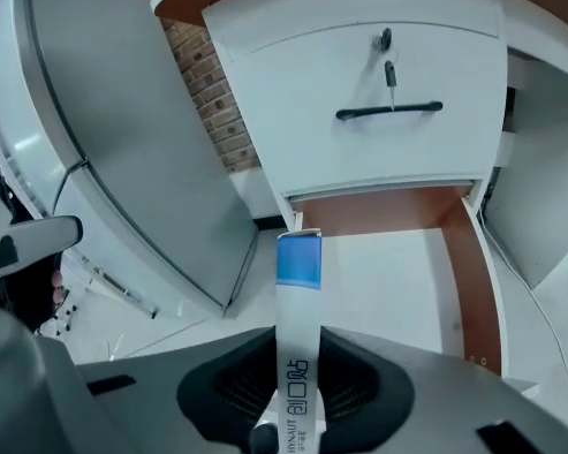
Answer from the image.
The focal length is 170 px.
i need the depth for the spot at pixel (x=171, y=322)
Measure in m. 0.722 m
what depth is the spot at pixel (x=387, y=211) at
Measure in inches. 11.6 in
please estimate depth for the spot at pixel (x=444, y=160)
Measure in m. 0.177 m
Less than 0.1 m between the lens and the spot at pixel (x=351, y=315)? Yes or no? no
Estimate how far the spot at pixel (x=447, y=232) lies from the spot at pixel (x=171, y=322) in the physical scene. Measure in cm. 111.0 cm
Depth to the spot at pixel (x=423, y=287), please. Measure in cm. 25.5 cm
